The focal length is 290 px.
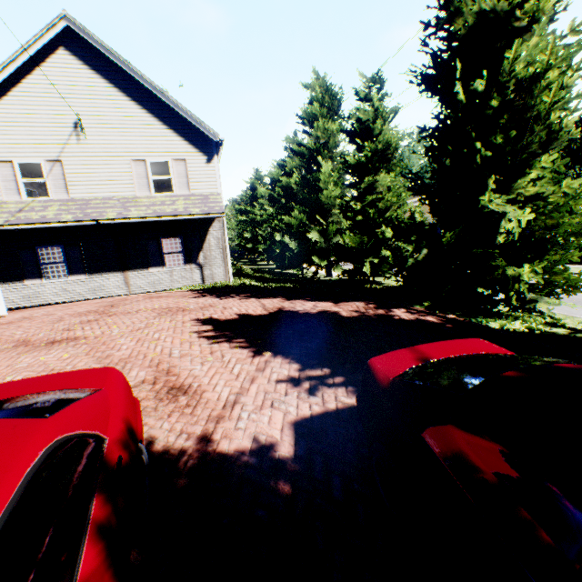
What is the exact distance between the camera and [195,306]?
30.9 feet

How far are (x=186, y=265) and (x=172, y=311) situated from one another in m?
5.95

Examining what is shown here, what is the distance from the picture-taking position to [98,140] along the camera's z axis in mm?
12625

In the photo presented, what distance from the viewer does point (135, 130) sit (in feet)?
42.5

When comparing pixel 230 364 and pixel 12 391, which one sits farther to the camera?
pixel 230 364

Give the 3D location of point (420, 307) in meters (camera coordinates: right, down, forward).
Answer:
(3.52, 0.46, 7.91)

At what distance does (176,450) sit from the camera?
3.41 metres

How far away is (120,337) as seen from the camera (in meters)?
6.88

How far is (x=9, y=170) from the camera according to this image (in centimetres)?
1194

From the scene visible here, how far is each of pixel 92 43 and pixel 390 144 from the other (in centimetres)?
1270

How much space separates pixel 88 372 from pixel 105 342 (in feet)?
14.2

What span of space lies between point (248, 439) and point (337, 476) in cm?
115

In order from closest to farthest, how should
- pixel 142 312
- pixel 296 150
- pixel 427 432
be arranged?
pixel 427 432, pixel 142 312, pixel 296 150

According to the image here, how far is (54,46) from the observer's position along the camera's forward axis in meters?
11.7

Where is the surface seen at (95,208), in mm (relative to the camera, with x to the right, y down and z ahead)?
(-8353, -3524, 12461)

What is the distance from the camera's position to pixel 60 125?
12.2 metres

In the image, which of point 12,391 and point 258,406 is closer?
point 12,391

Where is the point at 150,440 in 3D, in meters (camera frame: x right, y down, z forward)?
(-1.71, 1.82, 3.54)

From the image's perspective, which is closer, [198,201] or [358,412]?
[358,412]

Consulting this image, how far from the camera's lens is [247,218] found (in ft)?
131

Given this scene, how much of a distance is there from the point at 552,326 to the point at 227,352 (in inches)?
265

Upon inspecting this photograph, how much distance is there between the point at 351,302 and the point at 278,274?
42.7ft

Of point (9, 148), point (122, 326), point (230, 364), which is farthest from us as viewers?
point (9, 148)
